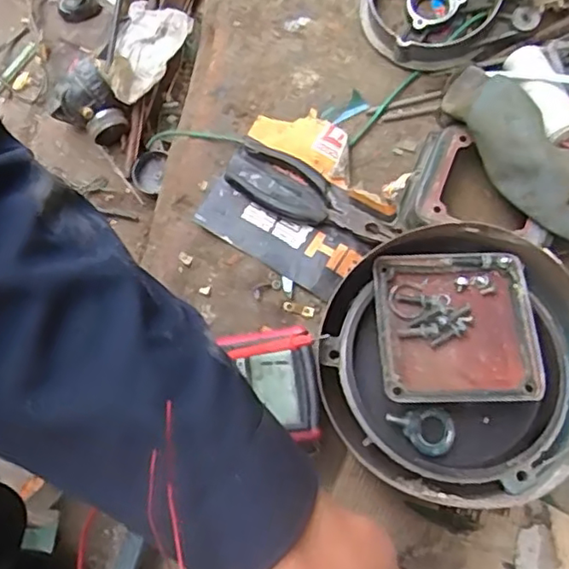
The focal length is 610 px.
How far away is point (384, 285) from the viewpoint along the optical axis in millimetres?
474

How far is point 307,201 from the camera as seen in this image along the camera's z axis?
56.1 cm

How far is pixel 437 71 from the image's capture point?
59.1 cm

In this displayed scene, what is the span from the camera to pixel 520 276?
0.477m

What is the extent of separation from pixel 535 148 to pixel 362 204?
0.473 feet

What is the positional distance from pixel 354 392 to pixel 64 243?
29.2cm

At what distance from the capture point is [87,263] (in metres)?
0.222

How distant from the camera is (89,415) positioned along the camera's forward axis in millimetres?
210

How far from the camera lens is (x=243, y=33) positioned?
631 millimetres

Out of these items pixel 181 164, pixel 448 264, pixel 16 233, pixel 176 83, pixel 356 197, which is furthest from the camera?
pixel 176 83

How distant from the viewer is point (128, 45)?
0.755 meters

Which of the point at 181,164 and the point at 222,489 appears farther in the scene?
the point at 181,164

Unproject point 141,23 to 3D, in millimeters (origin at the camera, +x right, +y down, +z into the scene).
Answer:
(-184, -335, 763)

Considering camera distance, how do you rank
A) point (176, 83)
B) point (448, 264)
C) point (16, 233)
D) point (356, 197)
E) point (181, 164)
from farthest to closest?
point (176, 83), point (181, 164), point (356, 197), point (448, 264), point (16, 233)

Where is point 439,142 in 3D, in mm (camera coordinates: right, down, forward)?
(134, -124, 542)

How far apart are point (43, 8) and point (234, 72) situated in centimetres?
38.2

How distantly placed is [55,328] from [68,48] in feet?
2.294

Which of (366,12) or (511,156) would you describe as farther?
(366,12)

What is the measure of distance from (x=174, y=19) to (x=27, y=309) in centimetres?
64.0

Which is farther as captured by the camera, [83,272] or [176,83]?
[176,83]

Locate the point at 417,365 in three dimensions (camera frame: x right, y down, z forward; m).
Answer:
(0.096, 0.059, 0.462)

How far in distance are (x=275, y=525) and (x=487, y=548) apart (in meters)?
0.348

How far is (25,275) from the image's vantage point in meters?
0.206
